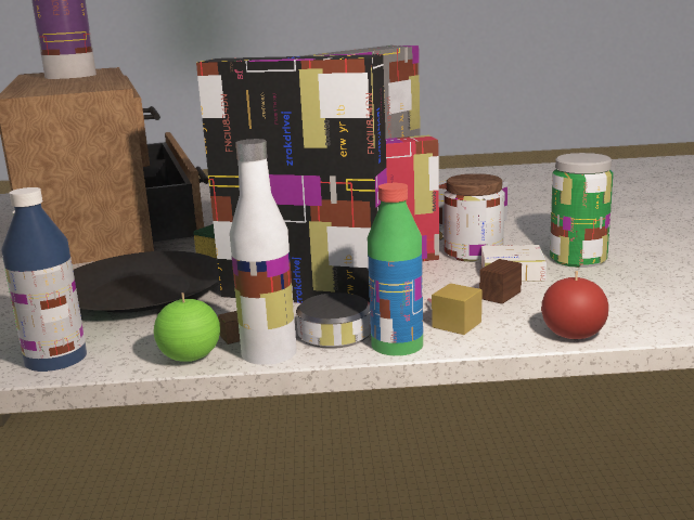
| depth at the box at (305, 158) (cm) | 90.9 |
| depth at the block at (500, 281) (cm) | 93.2 |
| depth at the bottle at (41, 286) (cm) | 79.5 |
| depth at the jar at (473, 215) (cm) | 106.4 |
